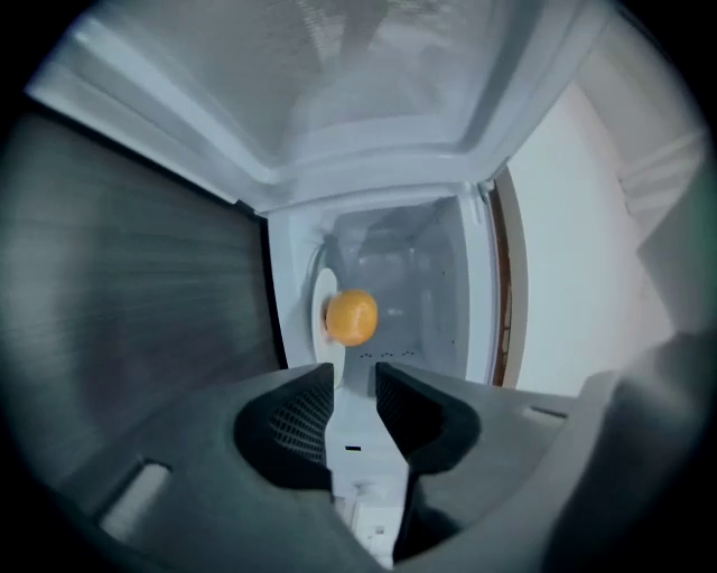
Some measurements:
> pixel (225, 221) vs pixel (257, 366), which is further away
pixel (257, 366)
> Find an orange round food and give the pixel. If something is missing from the image, reply "N/A".
(350, 316)
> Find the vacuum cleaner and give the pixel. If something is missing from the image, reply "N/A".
N/A
> Is pixel (453, 221) at less than 10cm from the camera? True or false?
false
